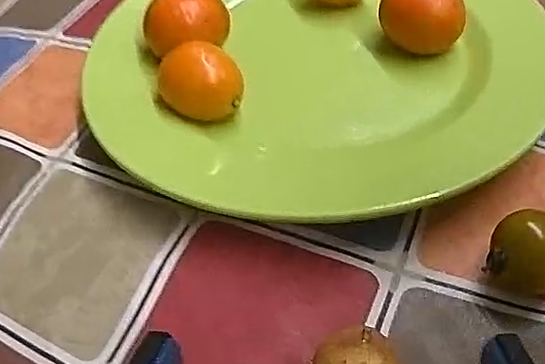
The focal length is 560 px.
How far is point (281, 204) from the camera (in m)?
0.178
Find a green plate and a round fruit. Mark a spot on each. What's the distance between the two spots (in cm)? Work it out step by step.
Green plate: pixel (344, 126), depth ≈ 22.2 cm
Round fruit: pixel (424, 15), depth ≈ 23.1 cm
Difference in the image plane ≈ 6.2 cm
Depth difference = 23.1 - 22.2 = 0.9 cm
Total distance = sqrt(difference in the image plane^2 + depth difference^2) = sqrt(6.2^2 + 0.9^2) = 6.3 cm
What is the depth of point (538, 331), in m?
0.167
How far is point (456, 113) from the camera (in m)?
0.220
